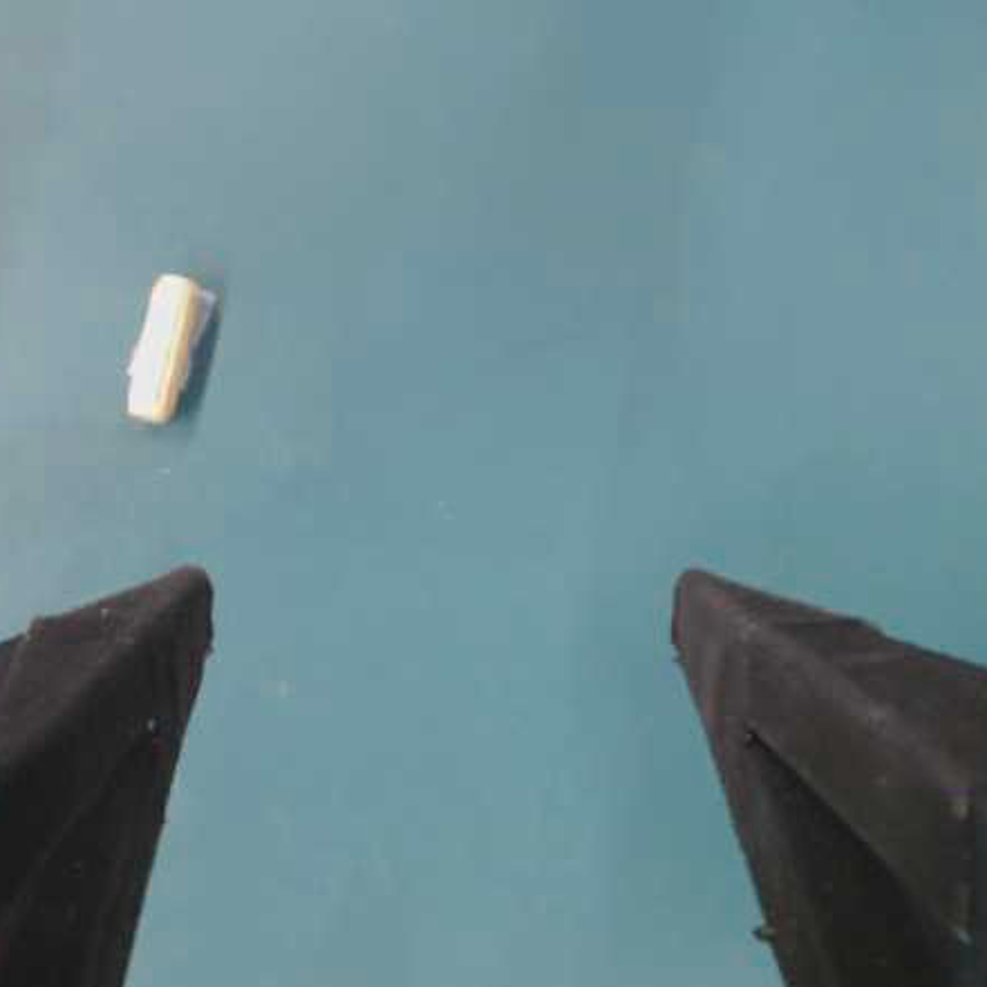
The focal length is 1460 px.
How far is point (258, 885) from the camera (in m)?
0.235
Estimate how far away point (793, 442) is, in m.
0.242
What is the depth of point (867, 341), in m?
0.243
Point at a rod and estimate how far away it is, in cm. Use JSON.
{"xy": [168, 345], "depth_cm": 23.6}
